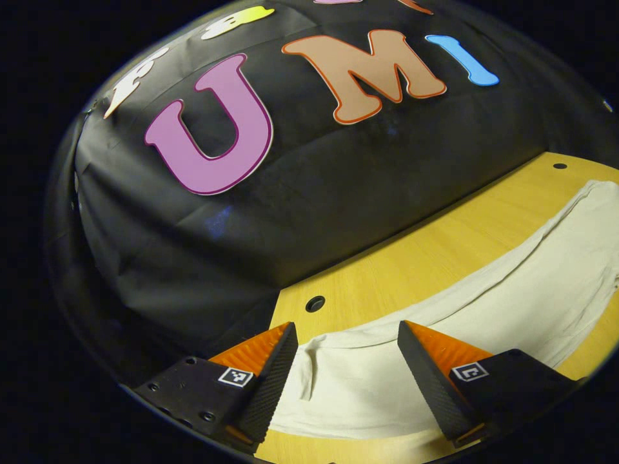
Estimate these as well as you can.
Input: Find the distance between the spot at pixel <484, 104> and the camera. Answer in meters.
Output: 0.301 meters
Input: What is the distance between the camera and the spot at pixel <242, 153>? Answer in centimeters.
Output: 37.3 centimeters
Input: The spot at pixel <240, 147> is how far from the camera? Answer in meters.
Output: 0.366 meters
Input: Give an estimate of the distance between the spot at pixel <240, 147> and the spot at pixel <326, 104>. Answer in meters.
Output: 0.195 meters
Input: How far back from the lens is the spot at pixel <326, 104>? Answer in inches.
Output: 13.4 inches
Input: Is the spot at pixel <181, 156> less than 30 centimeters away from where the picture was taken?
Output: no
